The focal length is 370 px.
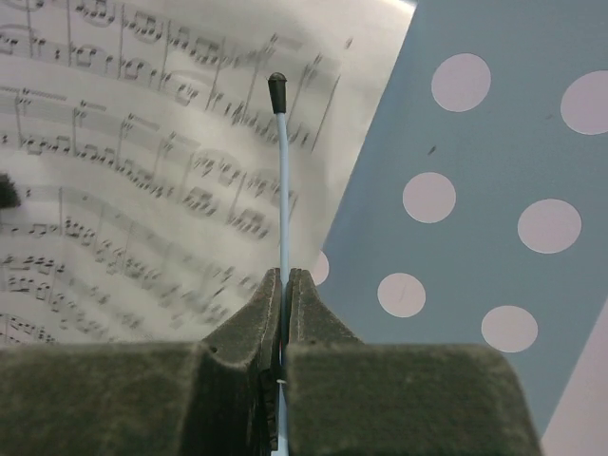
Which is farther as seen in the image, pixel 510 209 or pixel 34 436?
pixel 510 209

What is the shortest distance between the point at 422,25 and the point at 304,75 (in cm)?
4.6

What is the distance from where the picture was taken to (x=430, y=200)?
0.479 ft

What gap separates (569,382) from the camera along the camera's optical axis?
14.8 centimetres

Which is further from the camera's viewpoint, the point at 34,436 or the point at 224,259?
the point at 224,259

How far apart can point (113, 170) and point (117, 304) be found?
6.4cm

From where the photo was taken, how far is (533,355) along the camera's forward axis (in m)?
0.149

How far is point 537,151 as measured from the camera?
0.439ft

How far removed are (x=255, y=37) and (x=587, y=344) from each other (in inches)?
6.87

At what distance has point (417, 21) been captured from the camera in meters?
0.135

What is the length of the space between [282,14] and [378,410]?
5.65 inches

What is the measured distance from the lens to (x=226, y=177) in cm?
15.2

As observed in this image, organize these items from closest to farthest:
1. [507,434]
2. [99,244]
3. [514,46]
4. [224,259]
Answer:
[507,434]
[514,46]
[224,259]
[99,244]

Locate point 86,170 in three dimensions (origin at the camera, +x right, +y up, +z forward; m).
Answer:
(-0.102, 0.028, 0.171)

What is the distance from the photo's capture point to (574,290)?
140 millimetres

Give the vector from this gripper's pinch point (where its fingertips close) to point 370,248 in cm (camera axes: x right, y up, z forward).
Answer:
(3.3, 1.2, 0.8)

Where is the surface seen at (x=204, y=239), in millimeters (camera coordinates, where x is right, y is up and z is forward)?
(-43, -4, 158)

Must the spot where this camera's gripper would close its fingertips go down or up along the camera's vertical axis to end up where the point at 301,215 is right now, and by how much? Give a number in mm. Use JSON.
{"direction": "up", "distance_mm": 26}

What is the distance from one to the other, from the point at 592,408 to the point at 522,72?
0.446ft

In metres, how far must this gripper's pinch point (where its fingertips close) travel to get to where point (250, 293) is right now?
0.023

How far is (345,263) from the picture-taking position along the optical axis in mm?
161

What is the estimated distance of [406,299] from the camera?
0.516 feet

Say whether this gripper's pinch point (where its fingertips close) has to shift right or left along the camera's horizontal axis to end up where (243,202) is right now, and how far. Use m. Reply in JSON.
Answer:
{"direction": "left", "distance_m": 0.020}

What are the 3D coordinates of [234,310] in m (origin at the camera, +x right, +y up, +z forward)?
(-0.032, -0.035, 0.162)

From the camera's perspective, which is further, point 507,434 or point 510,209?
point 510,209

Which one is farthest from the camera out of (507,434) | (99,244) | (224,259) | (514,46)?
(99,244)
